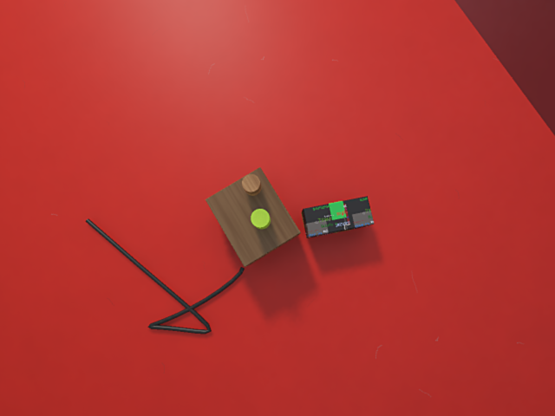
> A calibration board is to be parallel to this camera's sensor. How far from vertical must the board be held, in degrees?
about 82°
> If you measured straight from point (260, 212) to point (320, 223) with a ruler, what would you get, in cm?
about 7.2 cm
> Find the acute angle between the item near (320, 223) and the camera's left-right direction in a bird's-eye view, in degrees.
about 11°
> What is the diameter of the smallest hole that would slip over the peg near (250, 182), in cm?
about 1.8 cm
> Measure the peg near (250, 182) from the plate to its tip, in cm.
about 2.1 cm
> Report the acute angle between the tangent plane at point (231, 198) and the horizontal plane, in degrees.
about 0°
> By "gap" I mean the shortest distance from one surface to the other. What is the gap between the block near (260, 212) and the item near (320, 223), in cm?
about 0.8 cm
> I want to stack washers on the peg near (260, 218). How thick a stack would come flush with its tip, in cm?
about 2.3 cm
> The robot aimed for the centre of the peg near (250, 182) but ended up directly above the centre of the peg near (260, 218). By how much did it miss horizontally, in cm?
about 3.6 cm
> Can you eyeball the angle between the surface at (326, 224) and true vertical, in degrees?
about 90°
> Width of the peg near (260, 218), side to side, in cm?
about 1.8 cm
